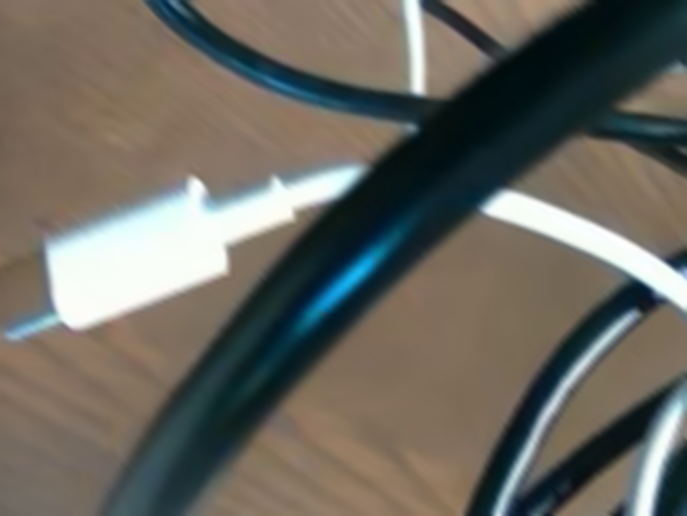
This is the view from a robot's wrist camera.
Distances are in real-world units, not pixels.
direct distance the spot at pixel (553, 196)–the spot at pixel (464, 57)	9 cm
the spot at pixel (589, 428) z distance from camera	55 cm
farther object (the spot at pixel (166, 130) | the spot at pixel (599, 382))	the spot at pixel (599, 382)
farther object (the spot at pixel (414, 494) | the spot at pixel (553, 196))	the spot at pixel (414, 494)
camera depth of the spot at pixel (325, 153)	37 cm
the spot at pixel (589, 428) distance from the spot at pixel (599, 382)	3 cm
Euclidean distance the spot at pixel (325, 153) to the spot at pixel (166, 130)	6 cm
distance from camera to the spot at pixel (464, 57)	37 cm
